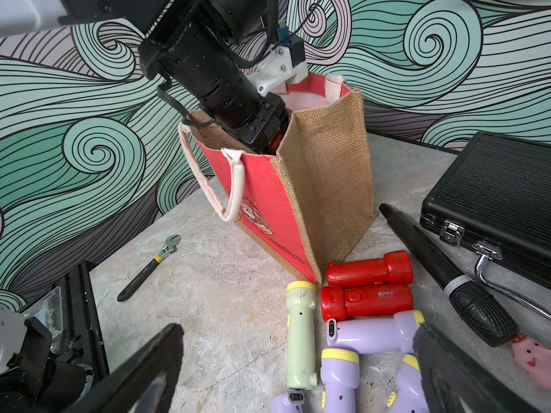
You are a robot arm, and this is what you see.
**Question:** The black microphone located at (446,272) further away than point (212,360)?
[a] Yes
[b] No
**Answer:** b

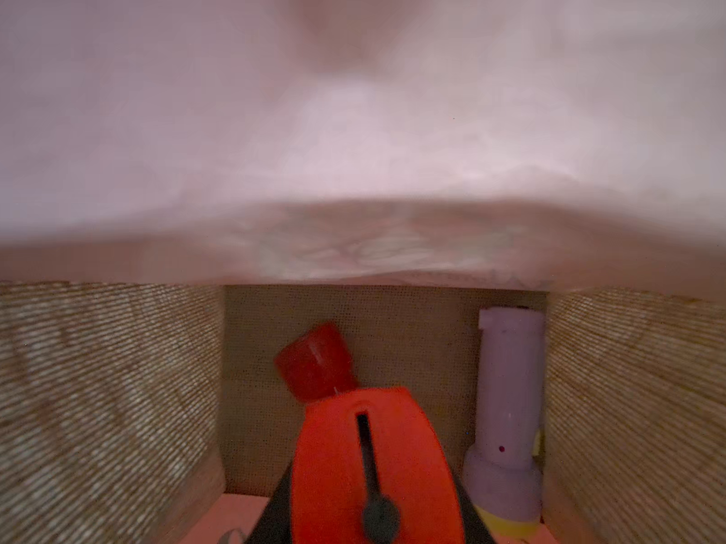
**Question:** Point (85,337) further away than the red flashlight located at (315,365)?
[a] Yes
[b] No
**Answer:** b

